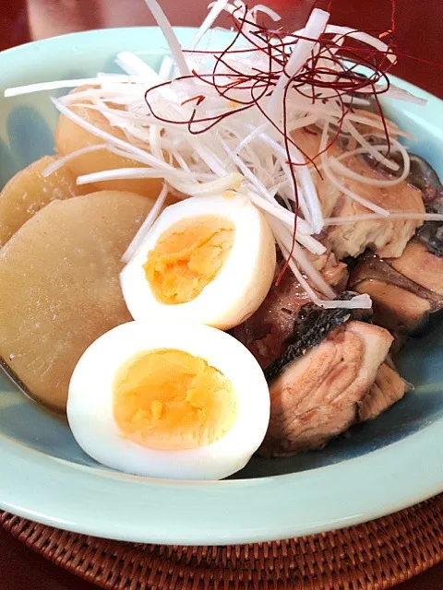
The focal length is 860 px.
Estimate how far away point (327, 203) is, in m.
0.266
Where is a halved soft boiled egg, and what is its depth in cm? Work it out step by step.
Location: (169, 401)
Endpoints: (69, 392), (269, 412)
Apparent size = sqrt((269 - 69)**2 + (412 - 392)**2) = 201 px
True size ~ 5.2 cm
Distance = focal length * true size / apparent size = 860 * 5.2 / 201 = 22.2 cm
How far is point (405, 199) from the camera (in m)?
0.274
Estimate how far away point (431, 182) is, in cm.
29.1
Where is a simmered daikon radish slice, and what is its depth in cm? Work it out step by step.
Location: (99, 157)
Endpoints: (59, 119), (156, 195)
Apparent size = sqrt((156 - 59)**2 + (195 - 119)**2) = 123 px
True size ~ 4.1 cm
Distance = focal length * true size / apparent size = 860 * 4.1 / 123 = 28.7 cm
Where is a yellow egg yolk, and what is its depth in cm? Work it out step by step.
Location: (173, 401)
Endpoints: (113, 393), (235, 409)
Apparent size = sqrt((235 - 113)**2 + (409 - 393)**2) = 123 px
True size ~ 3.2 cm
Distance = focal length * true size / apparent size = 860 * 3.2 / 123 = 22.4 cm
